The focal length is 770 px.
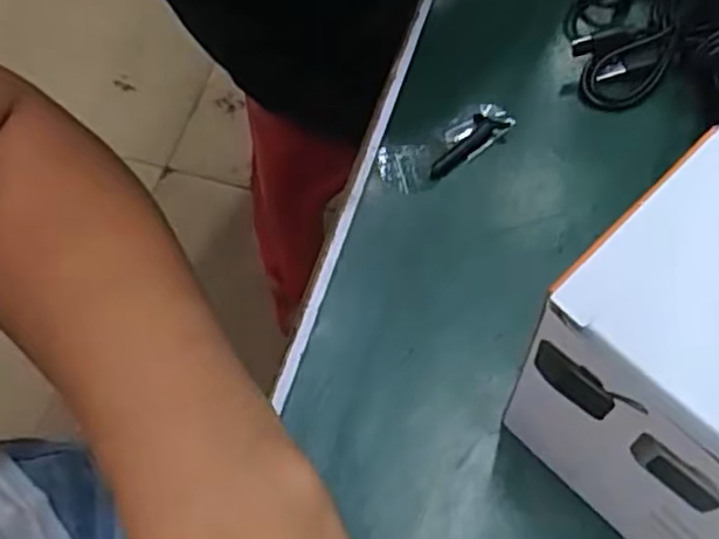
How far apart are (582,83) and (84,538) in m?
0.328

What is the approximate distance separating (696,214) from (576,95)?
0.166m

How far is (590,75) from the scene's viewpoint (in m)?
0.320

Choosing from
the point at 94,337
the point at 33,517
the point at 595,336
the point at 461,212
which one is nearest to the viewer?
the point at 595,336

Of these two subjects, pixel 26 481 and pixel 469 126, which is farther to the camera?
pixel 26 481

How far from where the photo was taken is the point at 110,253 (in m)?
0.271

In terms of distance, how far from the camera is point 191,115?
1.241 metres

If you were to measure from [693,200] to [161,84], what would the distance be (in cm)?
119.5

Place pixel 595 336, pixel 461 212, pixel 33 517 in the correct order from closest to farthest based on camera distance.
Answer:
pixel 595 336, pixel 461 212, pixel 33 517

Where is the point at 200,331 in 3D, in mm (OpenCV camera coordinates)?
(-54, 21, 261)

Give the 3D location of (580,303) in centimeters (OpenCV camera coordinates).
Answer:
(4.8, 0.7, 16.6)

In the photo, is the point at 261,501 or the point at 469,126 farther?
the point at 469,126

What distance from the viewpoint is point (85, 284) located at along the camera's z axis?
0.266 metres

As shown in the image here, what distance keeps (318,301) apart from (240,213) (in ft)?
2.789

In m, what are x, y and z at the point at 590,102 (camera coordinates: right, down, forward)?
(0.097, -0.070, 0.322)

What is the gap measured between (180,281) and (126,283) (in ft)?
0.059

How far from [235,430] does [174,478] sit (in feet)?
0.073

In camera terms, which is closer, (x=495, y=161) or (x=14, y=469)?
(x=495, y=161)

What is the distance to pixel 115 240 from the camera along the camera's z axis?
275 mm

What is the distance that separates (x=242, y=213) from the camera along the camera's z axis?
112.5 cm

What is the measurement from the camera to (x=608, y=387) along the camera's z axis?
0.169 m

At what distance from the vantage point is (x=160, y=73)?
126.6cm

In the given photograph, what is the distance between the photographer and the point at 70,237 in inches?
10.69
